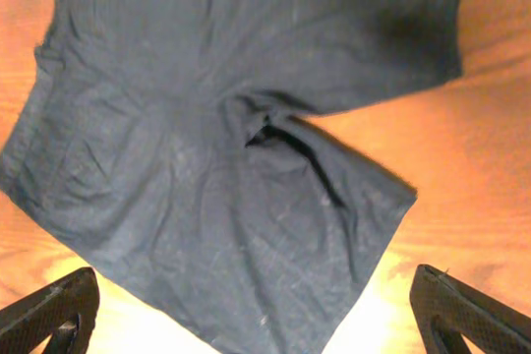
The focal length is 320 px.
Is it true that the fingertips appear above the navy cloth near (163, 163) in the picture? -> No.
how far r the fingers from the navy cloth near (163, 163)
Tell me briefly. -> Something like 32.4 centimeters.
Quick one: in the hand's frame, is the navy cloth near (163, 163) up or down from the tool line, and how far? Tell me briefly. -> Go 8.0 centimeters down.
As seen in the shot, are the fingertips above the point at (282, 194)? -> No.
